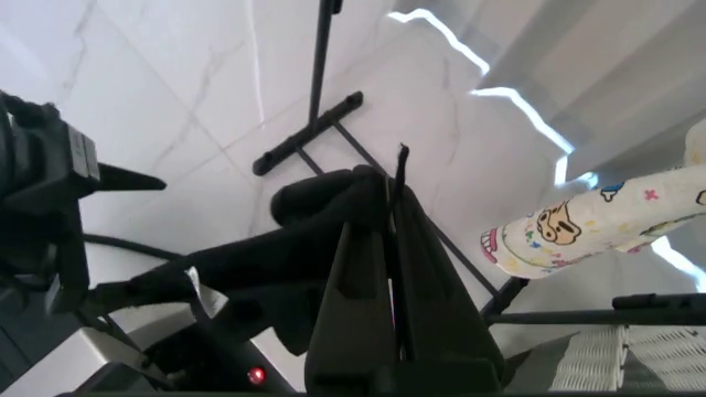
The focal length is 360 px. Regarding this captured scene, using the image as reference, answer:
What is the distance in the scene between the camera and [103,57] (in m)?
0.994

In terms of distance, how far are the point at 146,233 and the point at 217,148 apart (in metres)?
0.283

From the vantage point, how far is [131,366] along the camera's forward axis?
393mm

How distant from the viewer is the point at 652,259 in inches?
43.07

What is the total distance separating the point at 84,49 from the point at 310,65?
634 mm

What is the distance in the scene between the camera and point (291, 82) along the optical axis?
3.534 ft

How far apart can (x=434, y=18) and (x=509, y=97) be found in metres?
0.380

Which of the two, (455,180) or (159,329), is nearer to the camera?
(159,329)

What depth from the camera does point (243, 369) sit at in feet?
2.001

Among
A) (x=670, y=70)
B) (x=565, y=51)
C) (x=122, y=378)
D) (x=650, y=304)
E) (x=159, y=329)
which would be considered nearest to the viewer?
(x=122, y=378)

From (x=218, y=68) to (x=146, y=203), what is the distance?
1.449 ft

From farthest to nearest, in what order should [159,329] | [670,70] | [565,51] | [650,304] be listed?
[565,51] → [670,70] → [159,329] → [650,304]

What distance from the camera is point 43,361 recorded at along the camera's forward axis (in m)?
0.368

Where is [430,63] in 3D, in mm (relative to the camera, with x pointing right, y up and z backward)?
(267, 447, -1186)

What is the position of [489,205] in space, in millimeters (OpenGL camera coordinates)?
(411, -24, -1057)

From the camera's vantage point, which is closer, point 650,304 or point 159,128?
point 650,304

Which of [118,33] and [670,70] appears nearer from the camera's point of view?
[670,70]

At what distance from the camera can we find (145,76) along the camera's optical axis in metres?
1.001

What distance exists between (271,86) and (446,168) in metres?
0.575

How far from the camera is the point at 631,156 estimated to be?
983mm

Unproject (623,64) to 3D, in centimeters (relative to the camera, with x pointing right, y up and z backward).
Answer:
(70.1, 34.1, -90.5)

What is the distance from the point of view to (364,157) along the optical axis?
1.042 m

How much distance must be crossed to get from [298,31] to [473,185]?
0.731 m
